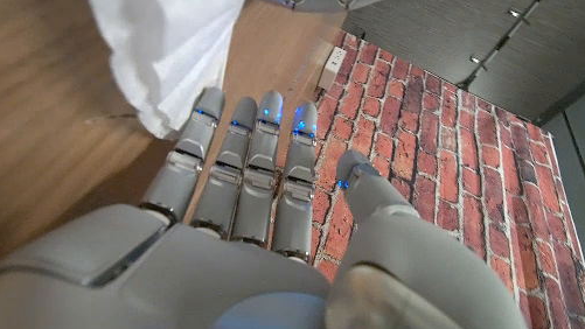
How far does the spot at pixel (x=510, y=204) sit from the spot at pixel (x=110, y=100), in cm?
100.4
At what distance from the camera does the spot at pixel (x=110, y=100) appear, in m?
0.094
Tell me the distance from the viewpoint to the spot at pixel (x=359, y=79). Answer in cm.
100.9
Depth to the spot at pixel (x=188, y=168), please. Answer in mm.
105
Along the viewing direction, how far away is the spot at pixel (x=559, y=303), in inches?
25.1
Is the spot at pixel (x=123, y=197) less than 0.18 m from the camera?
Yes
